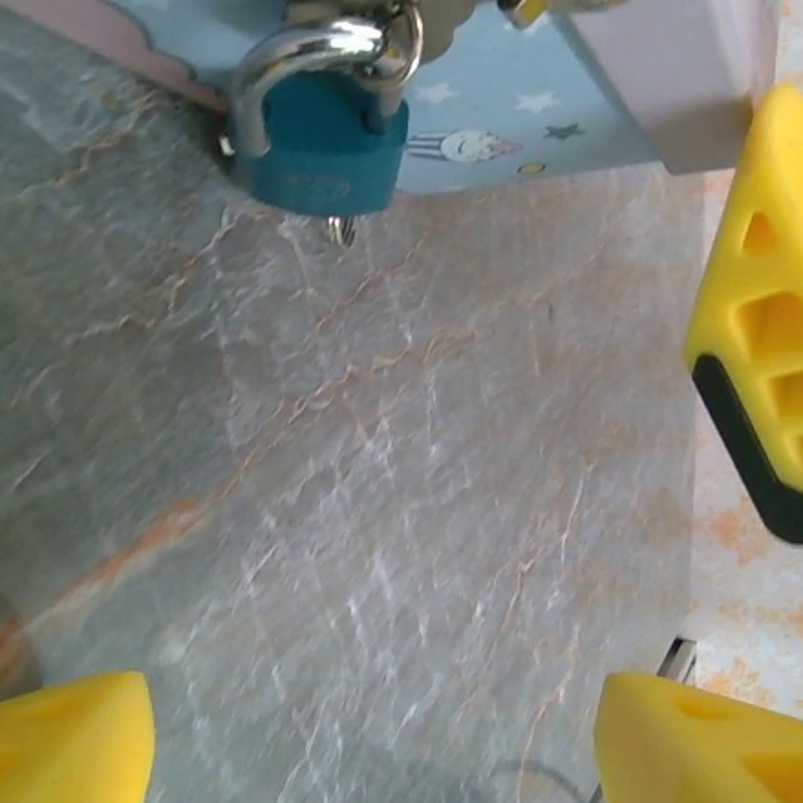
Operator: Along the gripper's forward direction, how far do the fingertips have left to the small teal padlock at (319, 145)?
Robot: 4.2 cm.
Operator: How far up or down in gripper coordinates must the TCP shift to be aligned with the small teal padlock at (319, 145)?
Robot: 6.5 cm up.
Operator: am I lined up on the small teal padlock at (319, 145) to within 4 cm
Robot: No.
